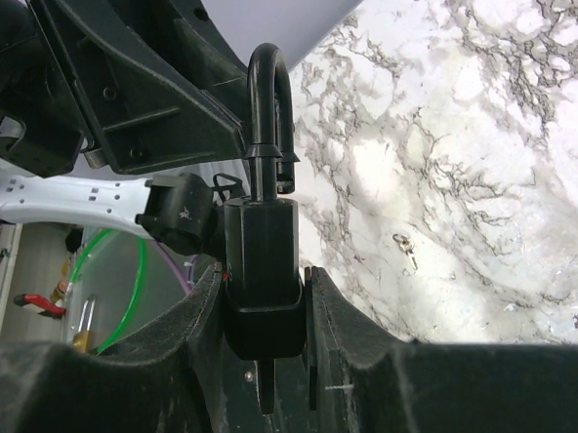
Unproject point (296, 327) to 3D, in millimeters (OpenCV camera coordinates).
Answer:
(2, 35, 119)

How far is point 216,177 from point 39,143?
0.319 metres

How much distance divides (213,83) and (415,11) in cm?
43.2

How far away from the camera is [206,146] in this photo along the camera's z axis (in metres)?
0.163

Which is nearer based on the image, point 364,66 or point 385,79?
point 385,79

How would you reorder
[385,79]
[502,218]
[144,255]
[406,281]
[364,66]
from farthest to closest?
1. [144,255]
2. [364,66]
3. [385,79]
4. [406,281]
5. [502,218]

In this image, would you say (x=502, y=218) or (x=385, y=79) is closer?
(x=502, y=218)

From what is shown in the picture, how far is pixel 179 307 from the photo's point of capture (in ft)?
0.332

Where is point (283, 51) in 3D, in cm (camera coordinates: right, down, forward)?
(-0.9, -28.4, 66.1)

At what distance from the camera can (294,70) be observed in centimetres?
63.2

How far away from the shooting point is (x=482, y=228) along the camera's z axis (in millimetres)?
343

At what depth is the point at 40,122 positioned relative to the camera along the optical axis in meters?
0.273

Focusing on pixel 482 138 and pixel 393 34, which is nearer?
pixel 482 138

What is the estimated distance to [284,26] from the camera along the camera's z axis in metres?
0.633

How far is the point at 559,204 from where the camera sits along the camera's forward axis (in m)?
0.310

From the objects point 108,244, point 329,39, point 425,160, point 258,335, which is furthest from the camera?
point 108,244

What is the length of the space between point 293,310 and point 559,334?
262mm

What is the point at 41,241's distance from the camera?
8.364ft

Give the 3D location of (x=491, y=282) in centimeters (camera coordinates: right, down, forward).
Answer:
(17.2, 5.6, 32.1)

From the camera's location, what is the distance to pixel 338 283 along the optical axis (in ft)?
1.379

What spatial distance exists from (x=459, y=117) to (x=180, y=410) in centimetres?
41.5

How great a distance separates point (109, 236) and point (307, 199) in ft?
1.779

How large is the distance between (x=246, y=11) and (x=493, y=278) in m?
0.523
